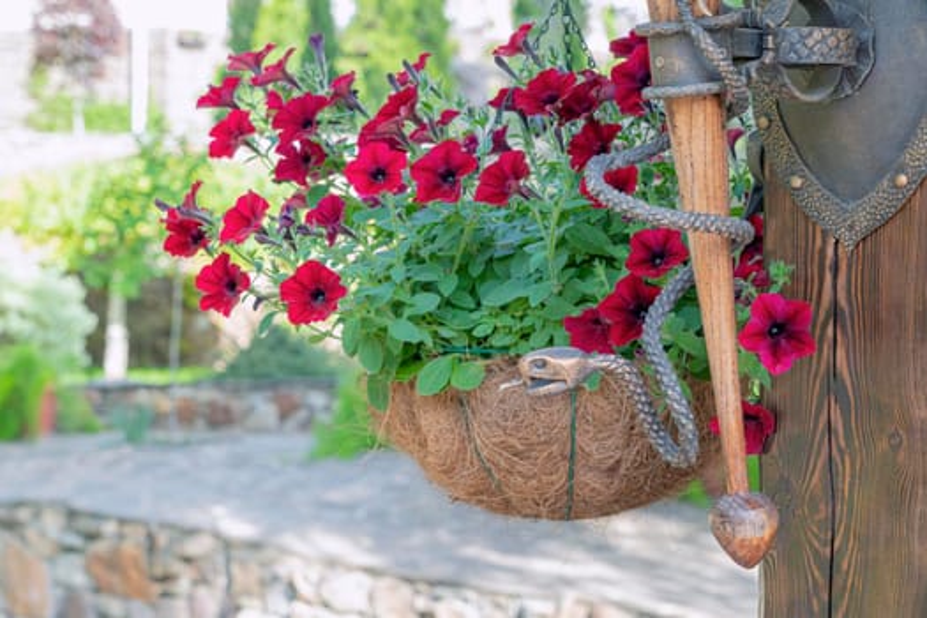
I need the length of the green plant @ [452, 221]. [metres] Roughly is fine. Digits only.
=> 0.6
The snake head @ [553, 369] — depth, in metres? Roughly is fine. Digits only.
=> 1.5
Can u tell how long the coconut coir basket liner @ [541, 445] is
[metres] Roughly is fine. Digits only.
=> 0.3
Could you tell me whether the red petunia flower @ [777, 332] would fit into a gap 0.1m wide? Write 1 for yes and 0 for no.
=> 1
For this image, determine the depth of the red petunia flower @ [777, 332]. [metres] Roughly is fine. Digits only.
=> 1.6
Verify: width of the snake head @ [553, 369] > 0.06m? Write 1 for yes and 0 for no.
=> 0
